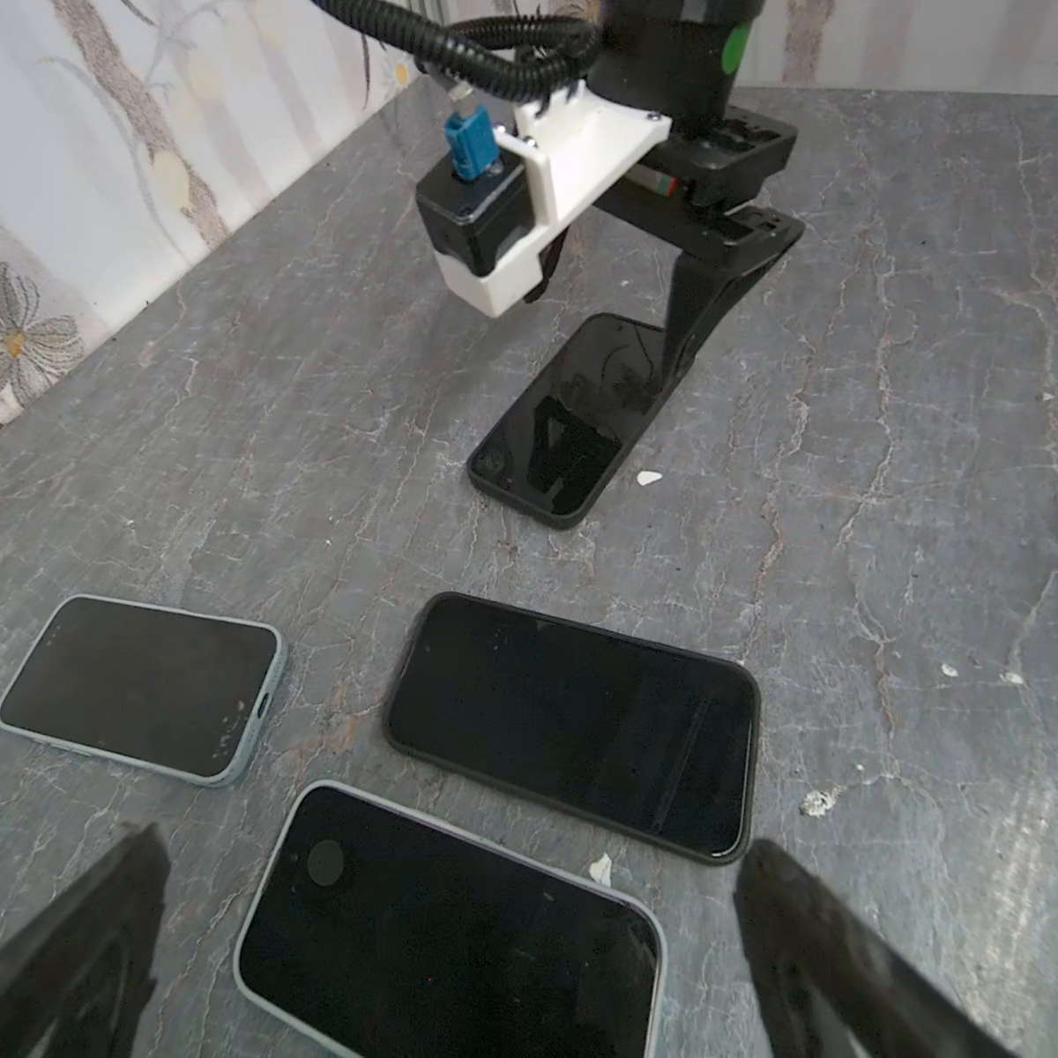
> Consider two statements: the white-rimmed phone at (444, 935) is to the right of the blue-cased phone at (142, 686), and the white-rimmed phone at (444, 935) is to the left of the blue-cased phone at (142, 686). Which statement holds, the first claim or the second claim?
The first claim.
> With x set to the blue-cased phone at (142, 686)'s center column, would img[:, :x] contain the black phone at (574, 724)'s center?
No.
> To drag a selection box from the center of the blue-cased phone at (142, 686) to the center of the white-rimmed phone at (444, 935) in top-origin pixel coordinates, would the y displacement be negative or positive?
Positive.
